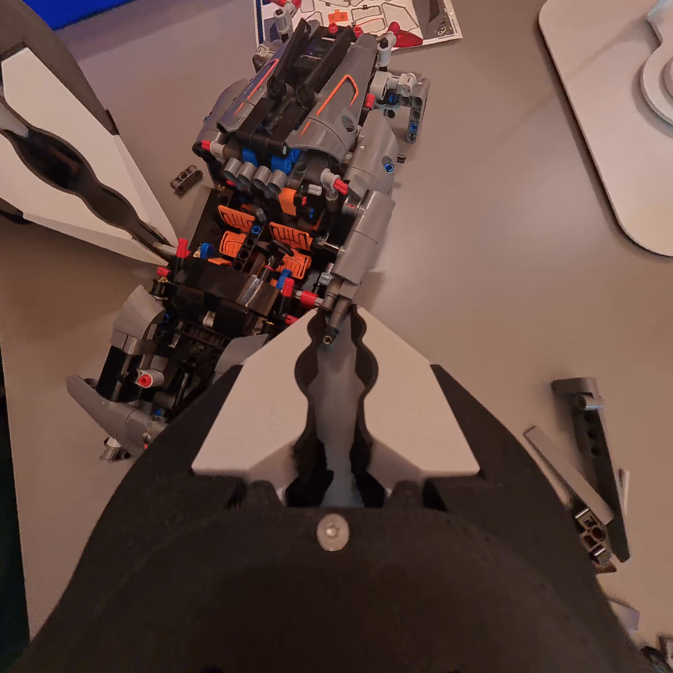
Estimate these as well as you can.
Question: farther from camera: pixel (6,475) or the dark grey connector at (332,326)?
Answer: Pixel (6,475).

Question: If I'm looking through this camera, how far away is the small connector at (185,178)?
Answer: ~0.201 m.

Question: Say which is more distant from the camera: pixel (379,26) or pixel (619,340).
Answer: Pixel (379,26).

Question: For this image, determine the depth of pixel (25,186).
Answer: ~0.136 m.

